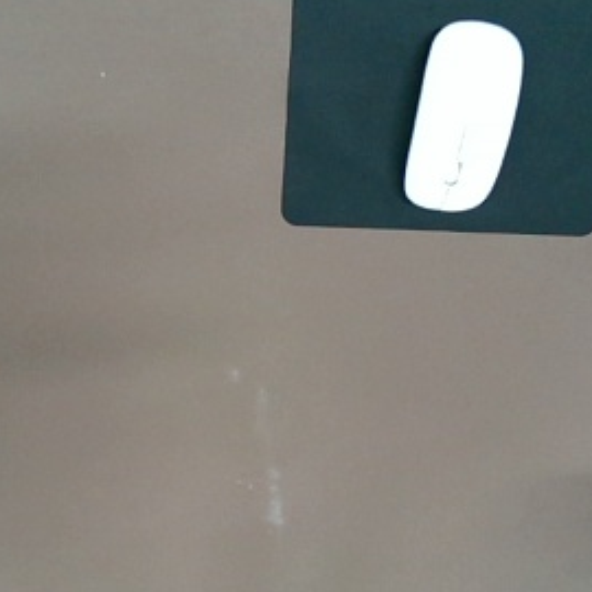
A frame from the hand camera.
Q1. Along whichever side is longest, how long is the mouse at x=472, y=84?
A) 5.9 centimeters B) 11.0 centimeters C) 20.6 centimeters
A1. B)

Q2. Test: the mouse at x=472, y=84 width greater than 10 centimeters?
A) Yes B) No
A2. B)

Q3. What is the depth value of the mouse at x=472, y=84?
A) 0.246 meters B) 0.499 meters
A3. B)

